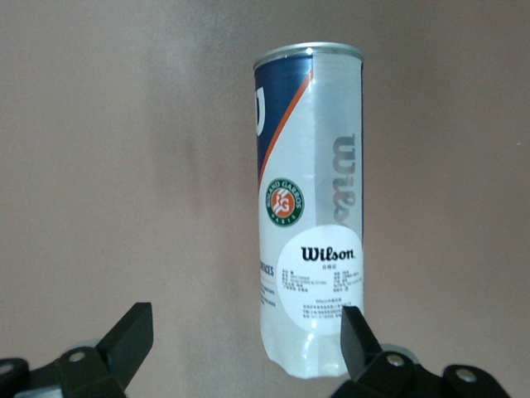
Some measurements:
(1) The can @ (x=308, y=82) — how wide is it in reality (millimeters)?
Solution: About 68 millimeters
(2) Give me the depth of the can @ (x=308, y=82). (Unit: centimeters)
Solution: About 18.9 centimeters
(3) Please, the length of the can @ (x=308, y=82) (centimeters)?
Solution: About 20.9 centimeters
